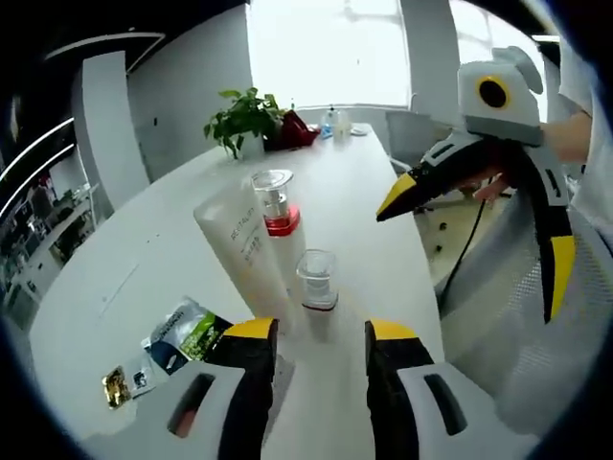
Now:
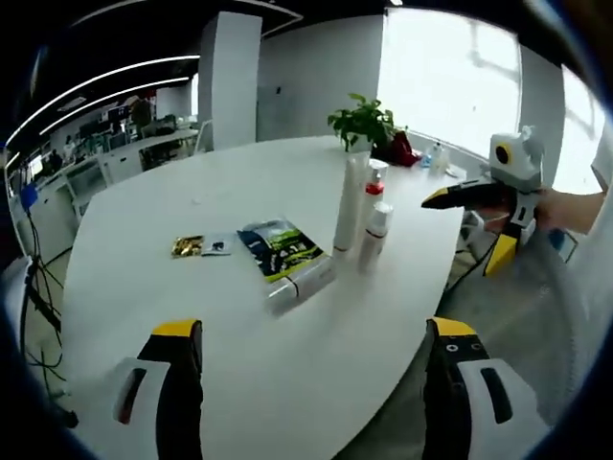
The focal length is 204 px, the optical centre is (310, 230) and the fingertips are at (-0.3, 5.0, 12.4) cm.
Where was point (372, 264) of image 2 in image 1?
[332, 331]
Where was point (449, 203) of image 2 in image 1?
[423, 198]
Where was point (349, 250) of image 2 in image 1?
[290, 325]
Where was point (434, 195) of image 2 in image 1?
[394, 196]
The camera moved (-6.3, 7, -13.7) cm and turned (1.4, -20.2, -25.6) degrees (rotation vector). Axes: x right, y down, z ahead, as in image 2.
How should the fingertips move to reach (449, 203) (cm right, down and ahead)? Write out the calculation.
Match in image 1: (423, 198)
Lens distortion: too large to triangulate
Depth by eye ≈ 24.8 cm
Right of the camera ≈ 20.6 cm
Down from the camera ≈ -3.9 cm
From the fingertips = (right, down, depth) - fingertips = (20.6, -3.9, 24.8) - (-0.3, 5.0, 12.4) = (20.9, -8.9, 12.4) cm
Between the fingers? no
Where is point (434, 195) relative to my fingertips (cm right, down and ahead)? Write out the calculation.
Match in image 1: (394, 196)
Lens distortion: too large to triangulate
Depth by eye ≈ 25.8 cm
Right of the camera ≈ 18.3 cm
Down from the camera ≈ -5.0 cm
From the fingertips = (right, down, depth) - fingertips = (18.3, -5.0, 25.8) - (-0.3, 5.0, 12.4) = (18.6, -10.0, 13.4) cm
Between the fingers? no
